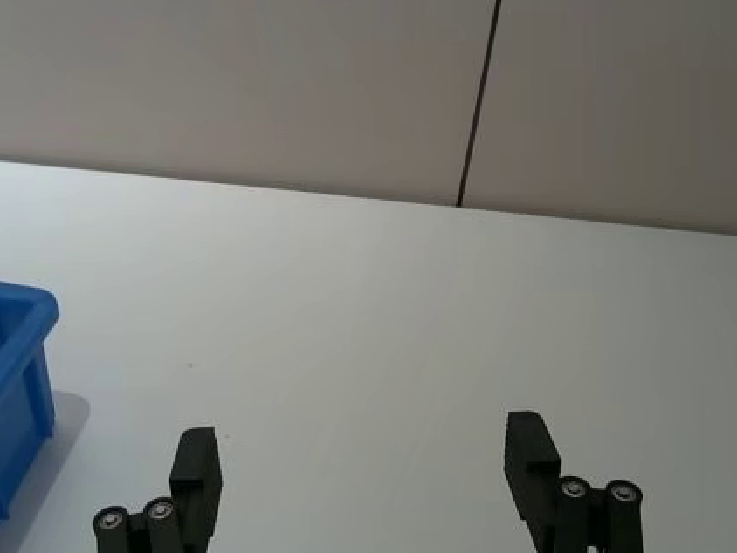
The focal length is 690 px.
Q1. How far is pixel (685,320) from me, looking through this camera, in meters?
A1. 0.471

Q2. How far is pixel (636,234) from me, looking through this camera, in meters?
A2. 0.555

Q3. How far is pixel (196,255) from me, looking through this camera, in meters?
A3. 0.466

